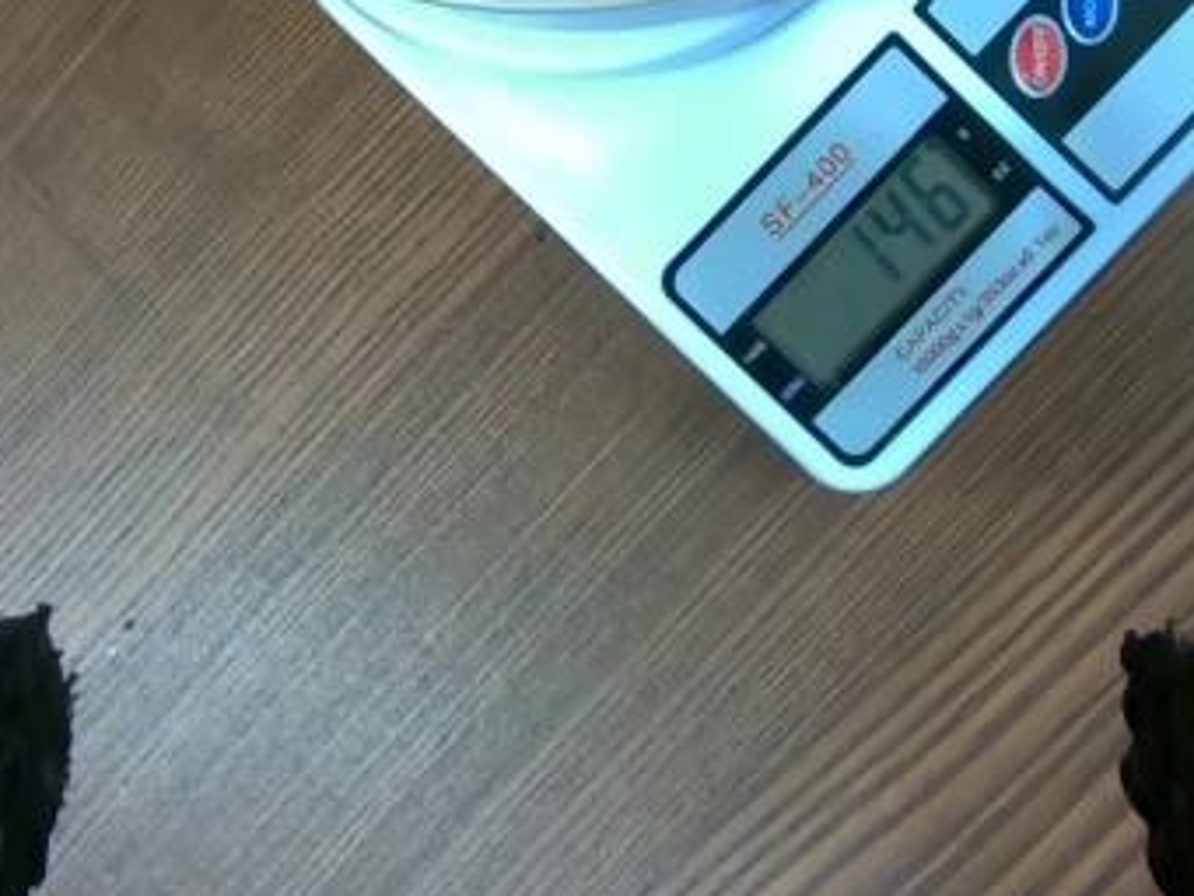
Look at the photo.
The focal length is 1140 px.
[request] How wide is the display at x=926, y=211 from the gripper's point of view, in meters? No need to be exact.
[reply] I'd put it at 0.02 m.
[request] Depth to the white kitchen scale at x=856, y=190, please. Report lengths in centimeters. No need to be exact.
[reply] The depth is 22 cm.
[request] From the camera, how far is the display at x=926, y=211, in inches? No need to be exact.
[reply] Looks like 9 in.
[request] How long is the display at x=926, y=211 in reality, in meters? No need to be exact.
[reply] Estimated 0.05 m.
